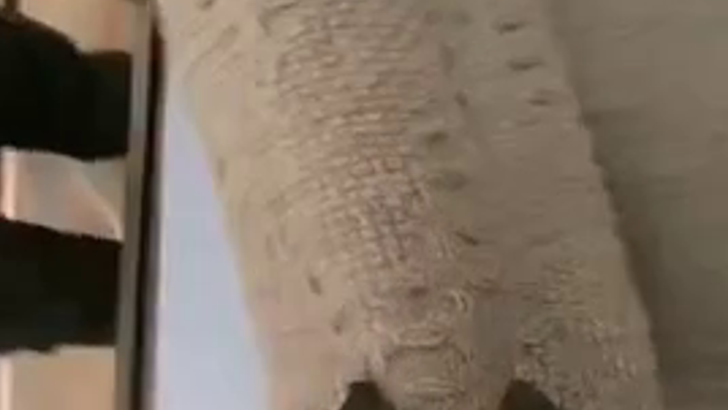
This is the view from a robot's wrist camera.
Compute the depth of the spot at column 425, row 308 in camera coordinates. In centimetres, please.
Its depth is about 9.7 cm.

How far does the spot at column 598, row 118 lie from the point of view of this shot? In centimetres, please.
Roughly 14.3 cm.

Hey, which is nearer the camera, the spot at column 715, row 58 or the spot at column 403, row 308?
It looks like the spot at column 403, row 308 is nearer.

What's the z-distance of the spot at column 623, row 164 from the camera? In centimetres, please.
I'd say 14.1 cm.

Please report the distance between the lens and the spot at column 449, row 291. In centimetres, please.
The camera is 9.8 cm from the spot at column 449, row 291.

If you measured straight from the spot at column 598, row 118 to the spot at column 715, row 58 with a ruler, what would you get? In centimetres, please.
I'd say 1.9 cm.

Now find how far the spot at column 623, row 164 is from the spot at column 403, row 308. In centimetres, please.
Just about 5.9 cm.

